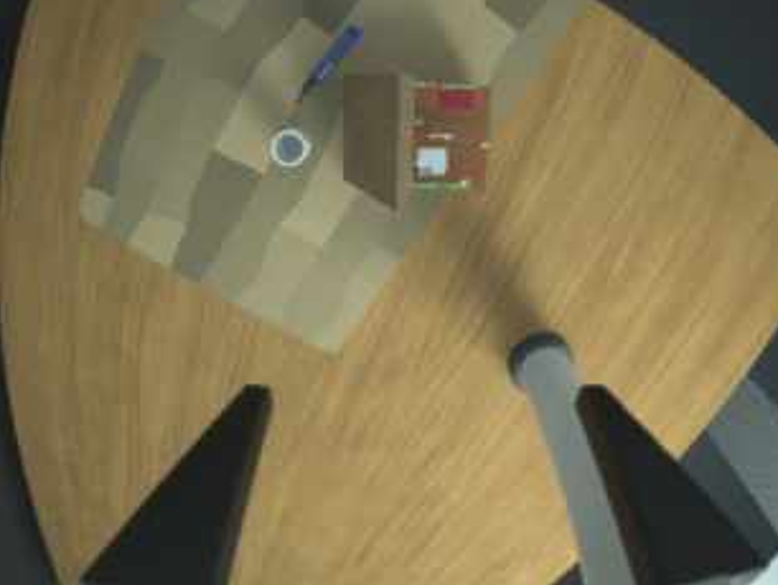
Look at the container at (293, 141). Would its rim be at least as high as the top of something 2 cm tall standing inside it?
Yes.
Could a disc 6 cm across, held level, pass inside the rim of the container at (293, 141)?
No.
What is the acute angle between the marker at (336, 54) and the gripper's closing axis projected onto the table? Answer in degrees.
51
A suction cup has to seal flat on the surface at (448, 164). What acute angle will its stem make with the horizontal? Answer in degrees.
90
